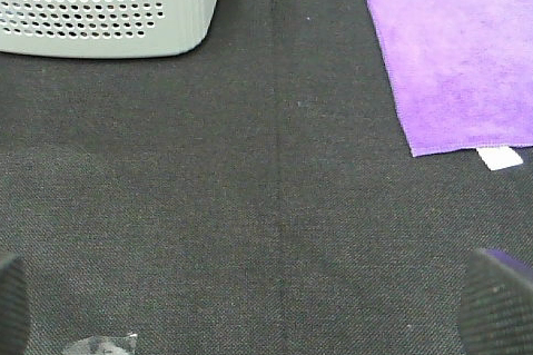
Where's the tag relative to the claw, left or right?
right
